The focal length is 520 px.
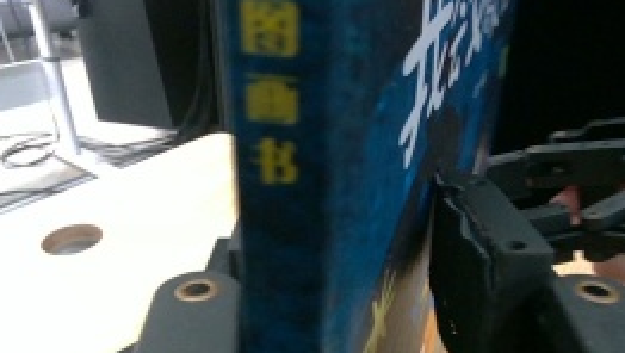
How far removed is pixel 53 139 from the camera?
2.210 m

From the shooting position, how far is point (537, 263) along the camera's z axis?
78mm

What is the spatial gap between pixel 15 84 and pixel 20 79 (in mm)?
23

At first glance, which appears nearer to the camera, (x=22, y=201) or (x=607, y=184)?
(x=607, y=184)

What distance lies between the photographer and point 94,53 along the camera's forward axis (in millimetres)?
1954

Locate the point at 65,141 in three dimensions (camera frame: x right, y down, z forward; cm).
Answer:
(-95.0, -12.9, 204.9)

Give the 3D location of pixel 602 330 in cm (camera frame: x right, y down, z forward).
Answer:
(3.8, 2.0, 6.4)

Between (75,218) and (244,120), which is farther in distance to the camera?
(75,218)

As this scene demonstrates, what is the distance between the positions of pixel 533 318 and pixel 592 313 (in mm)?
11

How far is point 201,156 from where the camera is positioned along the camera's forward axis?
0.604 m

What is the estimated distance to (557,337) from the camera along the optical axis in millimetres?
69

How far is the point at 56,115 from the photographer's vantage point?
1.993 meters

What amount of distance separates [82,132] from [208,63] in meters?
0.885

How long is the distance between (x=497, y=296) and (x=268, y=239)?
0.041 metres

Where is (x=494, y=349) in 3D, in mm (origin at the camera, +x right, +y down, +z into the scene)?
(30, 28, 80)

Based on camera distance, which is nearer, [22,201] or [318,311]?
[318,311]

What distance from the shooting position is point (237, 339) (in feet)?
0.213

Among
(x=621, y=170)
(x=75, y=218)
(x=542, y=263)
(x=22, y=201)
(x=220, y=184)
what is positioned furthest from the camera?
(x=22, y=201)

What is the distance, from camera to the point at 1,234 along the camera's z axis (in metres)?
0.453

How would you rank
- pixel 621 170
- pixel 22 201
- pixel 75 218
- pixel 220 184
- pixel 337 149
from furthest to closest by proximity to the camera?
1. pixel 22 201
2. pixel 220 184
3. pixel 75 218
4. pixel 621 170
5. pixel 337 149

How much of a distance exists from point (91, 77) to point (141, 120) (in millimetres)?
280

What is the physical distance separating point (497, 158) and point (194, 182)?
0.355m

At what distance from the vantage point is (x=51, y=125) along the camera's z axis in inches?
91.11
